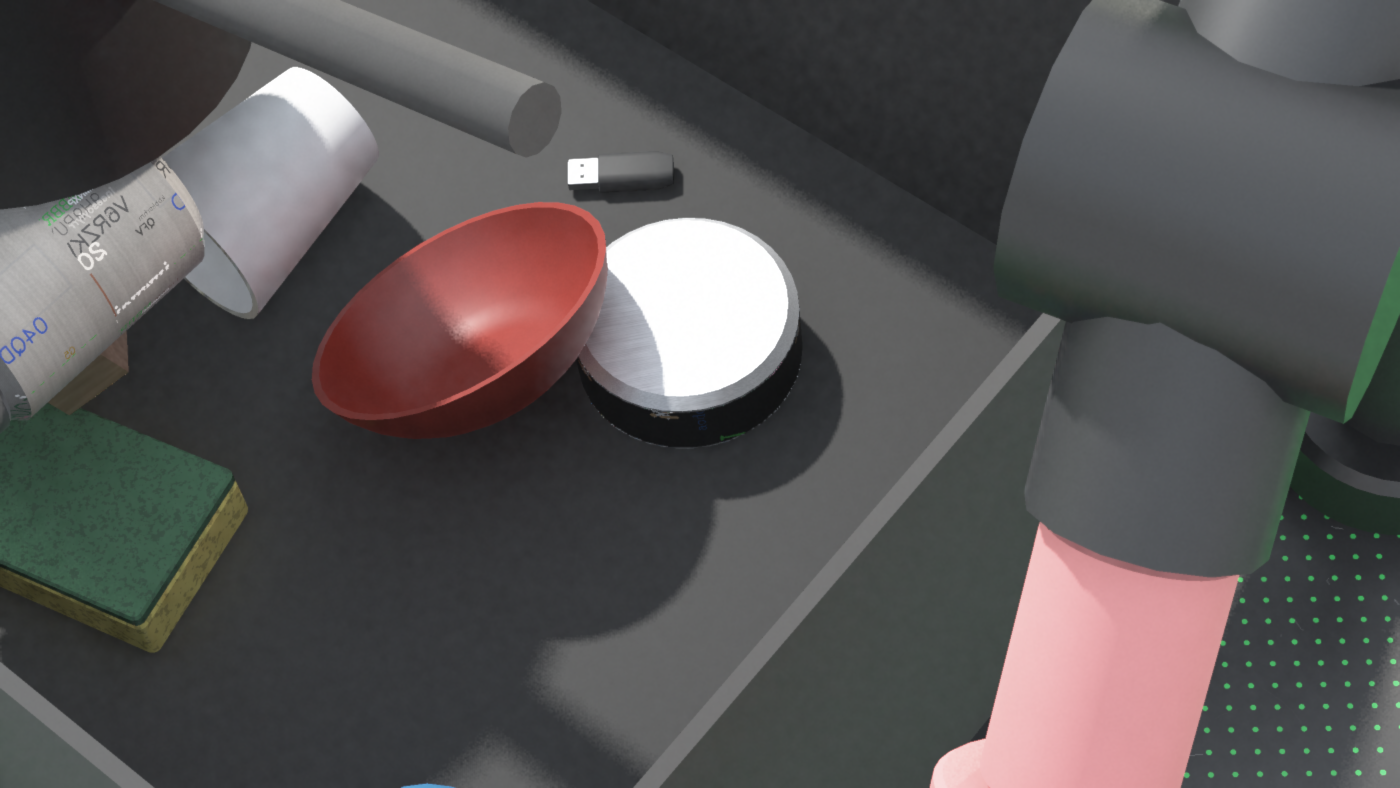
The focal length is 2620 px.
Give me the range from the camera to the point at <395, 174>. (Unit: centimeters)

That's 104.9 centimetres.

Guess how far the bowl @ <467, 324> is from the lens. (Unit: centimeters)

Close to 99.1 centimetres.

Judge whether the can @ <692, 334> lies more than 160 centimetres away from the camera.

no

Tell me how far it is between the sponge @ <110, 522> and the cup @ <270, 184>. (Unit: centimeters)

Close to 13.9 centimetres.

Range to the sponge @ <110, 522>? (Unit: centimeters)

Estimated at 94.1 centimetres.

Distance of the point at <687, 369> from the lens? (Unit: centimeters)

It's roughly 94.9 centimetres from the lens.

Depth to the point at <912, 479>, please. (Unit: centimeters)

Maybe 71.0 centimetres.

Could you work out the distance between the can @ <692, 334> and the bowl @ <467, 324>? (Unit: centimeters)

Somewhere around 9.2 centimetres.

